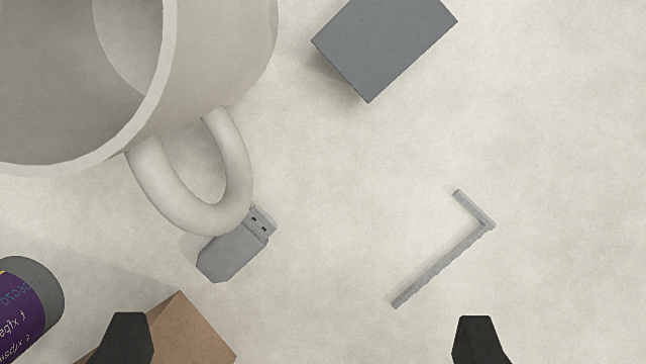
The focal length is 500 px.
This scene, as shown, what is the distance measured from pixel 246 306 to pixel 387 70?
132mm

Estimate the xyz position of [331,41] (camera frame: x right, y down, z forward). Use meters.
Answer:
(0.003, -0.047, 0.169)

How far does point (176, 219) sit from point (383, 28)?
9.0 centimetres

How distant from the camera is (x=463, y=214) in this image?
0.693 ft

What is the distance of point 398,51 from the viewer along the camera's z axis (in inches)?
6.57

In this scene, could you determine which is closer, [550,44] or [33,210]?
[550,44]

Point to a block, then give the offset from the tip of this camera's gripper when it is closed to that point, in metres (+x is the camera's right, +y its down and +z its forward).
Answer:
(381, 39), offset (0.025, -0.092, 0.018)

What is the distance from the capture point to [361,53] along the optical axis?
169 millimetres

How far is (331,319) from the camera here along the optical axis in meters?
0.234

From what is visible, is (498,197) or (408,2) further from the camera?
(498,197)

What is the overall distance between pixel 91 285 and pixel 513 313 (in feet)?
0.655

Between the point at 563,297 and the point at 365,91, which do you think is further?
the point at 563,297

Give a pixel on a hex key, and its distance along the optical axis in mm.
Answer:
[454,252], 213 mm

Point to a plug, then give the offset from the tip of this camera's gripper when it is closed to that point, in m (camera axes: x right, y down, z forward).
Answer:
(235,247), offset (-0.032, -0.016, 0.070)

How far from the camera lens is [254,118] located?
211 millimetres

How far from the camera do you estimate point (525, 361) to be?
227mm

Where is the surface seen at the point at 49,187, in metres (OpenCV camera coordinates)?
(-0.127, 0.003, 0.233)

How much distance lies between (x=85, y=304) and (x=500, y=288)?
19.9 cm

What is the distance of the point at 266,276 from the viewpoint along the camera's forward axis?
23.2 cm

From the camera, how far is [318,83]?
20.3 centimetres

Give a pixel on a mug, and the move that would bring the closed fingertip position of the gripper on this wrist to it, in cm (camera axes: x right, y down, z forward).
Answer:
(106, 77), offset (-8.0, -8.6, 5.1)
